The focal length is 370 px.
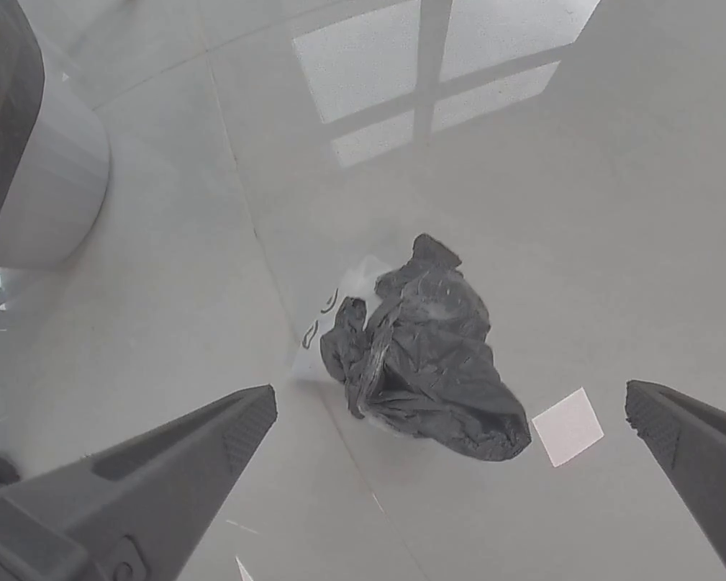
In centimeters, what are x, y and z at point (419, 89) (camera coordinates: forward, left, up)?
(31.9, -4.9, 19.0)

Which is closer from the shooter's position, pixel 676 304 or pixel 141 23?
pixel 676 304

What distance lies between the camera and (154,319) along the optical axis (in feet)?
1.10

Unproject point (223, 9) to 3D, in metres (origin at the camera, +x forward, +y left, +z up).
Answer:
(0.349, 0.179, 0.307)

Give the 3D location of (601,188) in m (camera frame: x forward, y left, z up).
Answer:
(0.294, -0.223, 0.089)

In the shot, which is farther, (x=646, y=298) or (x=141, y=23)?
(x=141, y=23)

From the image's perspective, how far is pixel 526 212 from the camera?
303 mm

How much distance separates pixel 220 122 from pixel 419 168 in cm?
20.2

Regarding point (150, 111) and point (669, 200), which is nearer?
point (669, 200)

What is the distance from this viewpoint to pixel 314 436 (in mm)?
315

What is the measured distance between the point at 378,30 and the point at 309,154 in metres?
0.15

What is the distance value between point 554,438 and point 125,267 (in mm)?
419

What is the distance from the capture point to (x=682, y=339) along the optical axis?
0.28m

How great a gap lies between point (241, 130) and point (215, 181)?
55mm

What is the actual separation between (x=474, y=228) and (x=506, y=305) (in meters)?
0.07

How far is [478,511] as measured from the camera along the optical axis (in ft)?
0.98

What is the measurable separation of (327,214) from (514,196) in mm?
168

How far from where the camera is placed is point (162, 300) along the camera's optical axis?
33.6 cm

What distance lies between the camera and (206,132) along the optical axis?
34.1cm

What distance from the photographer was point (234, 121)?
1.109 feet

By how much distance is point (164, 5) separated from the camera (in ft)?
1.18
